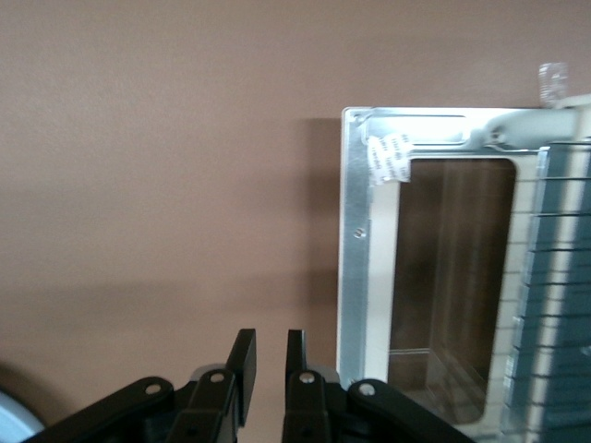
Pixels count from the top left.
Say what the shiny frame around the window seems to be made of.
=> It seems to be made of silvery sheet metal.
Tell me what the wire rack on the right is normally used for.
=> It is normally used to hold food or cookware while letting heat and air pass through.
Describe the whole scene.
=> A black two-fingered gripper reaches in from the bottom over a plain brown surface. On the right is a shiny, metal-framed panel with a rounded window, which looks like an open oven door, with a wire rack beside it. A pale blue-white curved object is partly visible in the bottom left corner.
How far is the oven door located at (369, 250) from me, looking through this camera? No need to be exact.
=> about 25 cm
